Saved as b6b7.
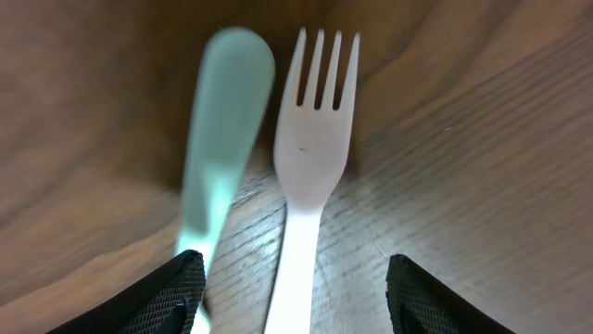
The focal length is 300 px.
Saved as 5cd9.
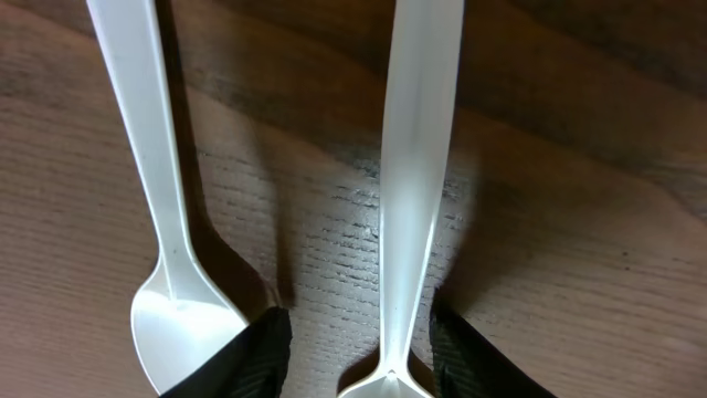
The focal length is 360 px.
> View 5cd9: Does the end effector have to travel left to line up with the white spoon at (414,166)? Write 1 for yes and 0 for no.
0
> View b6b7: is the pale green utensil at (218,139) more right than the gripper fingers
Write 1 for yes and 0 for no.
0
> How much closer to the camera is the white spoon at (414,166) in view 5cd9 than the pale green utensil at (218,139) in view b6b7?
4.0 centimeters.
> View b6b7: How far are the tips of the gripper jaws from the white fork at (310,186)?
3.4 centimeters.
